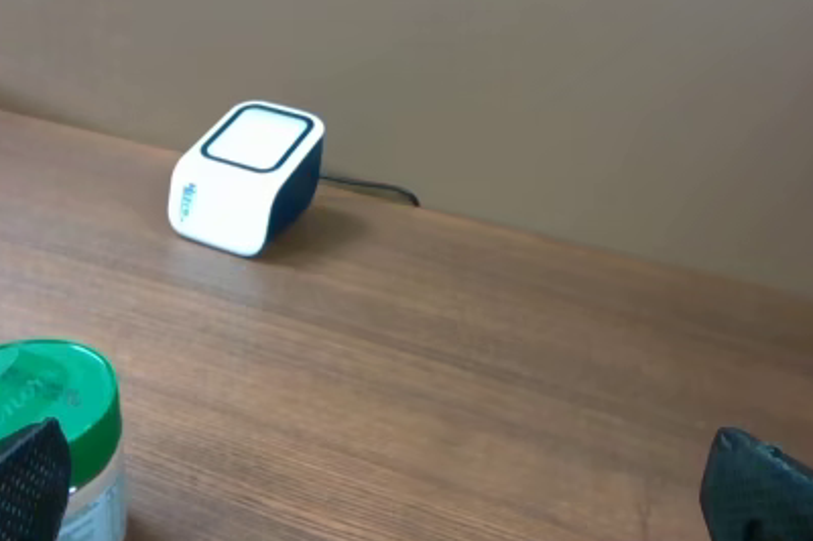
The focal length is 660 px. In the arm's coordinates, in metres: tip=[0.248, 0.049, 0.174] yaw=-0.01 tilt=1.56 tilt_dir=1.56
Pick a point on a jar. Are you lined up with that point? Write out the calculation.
Jar: at (29, 381)
Spot straight below the gripper: below the image
Offset right in the image ≈ -0.120 m
Offset up in the image ≈ 0.125 m
Image right, in the arm's axes = (cos(yaw), sin(yaw)) = (cos(-0.01), sin(-0.01)) = (1.000, -0.010)
Image up, in the arm's axes = (-sin(yaw), cos(yaw)) = (0.010, 1.000)
Move = offset right × image right + offset up × image up = -0.120 × (1.000, -0.010) + 0.125 × (0.010, 1.000) = (-0.119, 0.126) m
Goal = tip + move = (0.248, 0.049) + (-0.119, 0.126) = (0.129, 0.175) m
Distance to move = √((-0.119)² + 0.126²) = 0.173 m
Lined up (within 0.02 m)? 0.173 ≥ 0.02, so no
